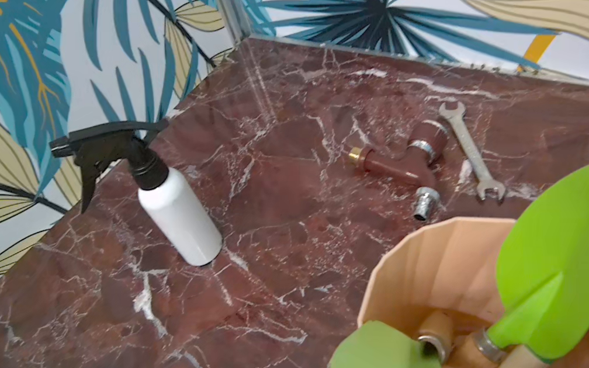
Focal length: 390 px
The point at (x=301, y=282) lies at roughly 394 mm from the camera.
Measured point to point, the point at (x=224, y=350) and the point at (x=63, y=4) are 494 mm apart.
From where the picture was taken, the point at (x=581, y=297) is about 195 mm away.
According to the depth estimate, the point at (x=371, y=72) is 585 mm from the camera.
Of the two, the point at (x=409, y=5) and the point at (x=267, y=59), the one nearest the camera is the point at (x=409, y=5).
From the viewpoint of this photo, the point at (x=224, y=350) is 370 mm away.
